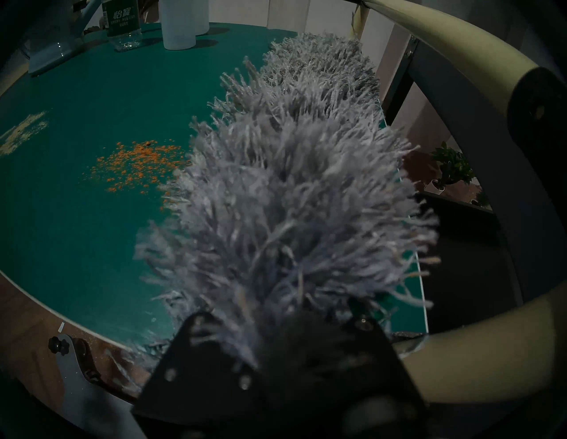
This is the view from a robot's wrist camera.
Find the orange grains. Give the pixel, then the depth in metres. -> column 138, row 166, 0.148 meters
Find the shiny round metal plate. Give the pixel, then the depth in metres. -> No shiny round metal plate in view, so I can't say.
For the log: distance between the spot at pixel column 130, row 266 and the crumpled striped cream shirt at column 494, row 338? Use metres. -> No crumpled striped cream shirt in view, so I can't say.
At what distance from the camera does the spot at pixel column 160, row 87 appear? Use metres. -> It's roughly 0.218 meters from the lens.
